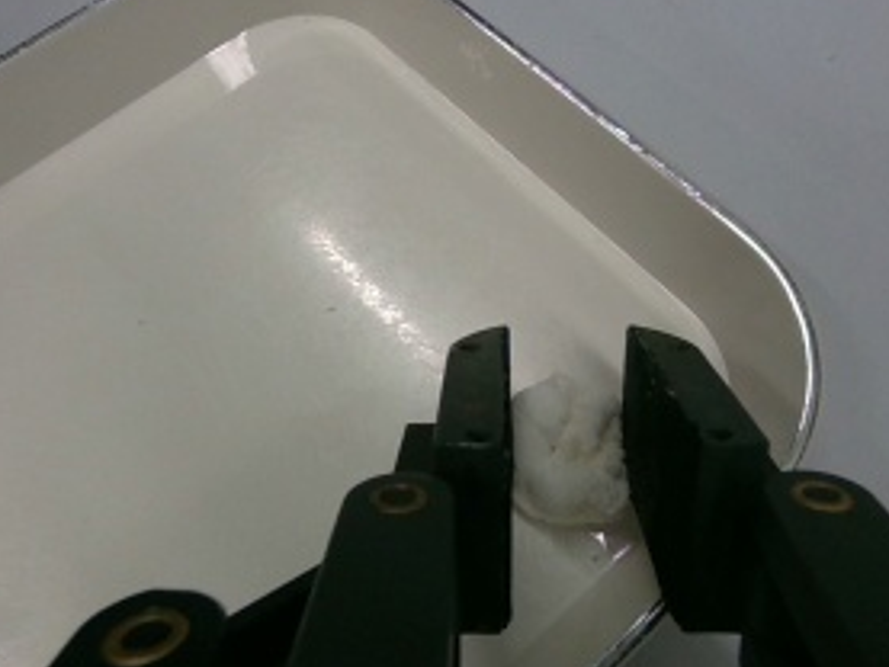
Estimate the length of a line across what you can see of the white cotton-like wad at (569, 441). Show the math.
Physical size ~ 2.0 cm
Endpoints: (567, 376), (572, 523)
Size in pixels = sqrt((572 - 567)**2 + (523 - 376)**2) = 147 px
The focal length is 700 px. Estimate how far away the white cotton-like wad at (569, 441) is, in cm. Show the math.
Distance from the camera = focal length * physical size / size in pixels = 700 * 2.0 / 147 = 9.5 cm
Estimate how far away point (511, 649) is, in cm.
9.9
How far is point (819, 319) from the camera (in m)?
0.122
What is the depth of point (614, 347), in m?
0.118
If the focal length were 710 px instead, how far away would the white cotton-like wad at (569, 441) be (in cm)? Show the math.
Distance from the camera = focal length * physical size / size in pixels = 710 * 2.0 / 147 = 9.7 cm
